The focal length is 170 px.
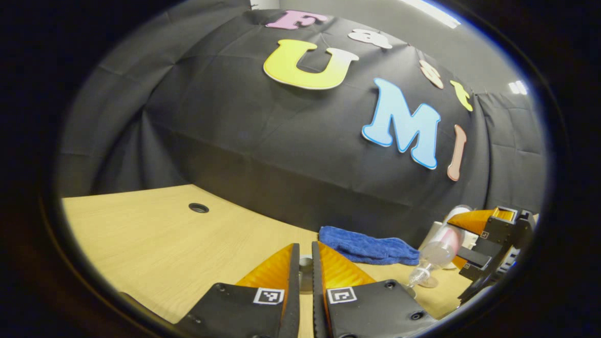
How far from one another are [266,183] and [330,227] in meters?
0.27

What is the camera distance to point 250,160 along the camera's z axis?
0.49 metres

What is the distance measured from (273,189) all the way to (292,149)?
0.511 ft

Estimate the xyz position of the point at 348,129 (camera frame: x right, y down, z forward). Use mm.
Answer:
(161, -150, 518)

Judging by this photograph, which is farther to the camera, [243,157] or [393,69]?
[393,69]

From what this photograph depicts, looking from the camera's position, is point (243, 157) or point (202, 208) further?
point (243, 157)

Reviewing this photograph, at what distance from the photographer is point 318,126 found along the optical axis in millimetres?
513

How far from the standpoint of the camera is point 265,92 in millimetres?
493

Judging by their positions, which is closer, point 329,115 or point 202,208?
point 202,208

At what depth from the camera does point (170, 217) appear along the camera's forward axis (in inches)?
9.80

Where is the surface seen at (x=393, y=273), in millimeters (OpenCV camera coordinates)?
(244, 309, 291)

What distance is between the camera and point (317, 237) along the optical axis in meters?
0.46

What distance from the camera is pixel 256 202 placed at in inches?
20.00

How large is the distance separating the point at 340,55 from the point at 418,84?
40.7 centimetres

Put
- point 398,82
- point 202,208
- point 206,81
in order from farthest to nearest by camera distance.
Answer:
point 398,82 > point 206,81 > point 202,208

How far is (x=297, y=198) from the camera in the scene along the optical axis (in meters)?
0.51

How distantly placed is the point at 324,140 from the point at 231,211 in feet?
1.25

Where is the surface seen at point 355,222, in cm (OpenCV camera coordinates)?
(18.6, 20.6, 50.8)

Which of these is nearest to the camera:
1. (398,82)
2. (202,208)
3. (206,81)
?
(202,208)

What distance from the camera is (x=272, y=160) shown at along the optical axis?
1.639 feet

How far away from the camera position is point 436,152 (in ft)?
1.70

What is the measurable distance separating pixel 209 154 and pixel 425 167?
2.619 ft

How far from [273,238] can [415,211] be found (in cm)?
53.7
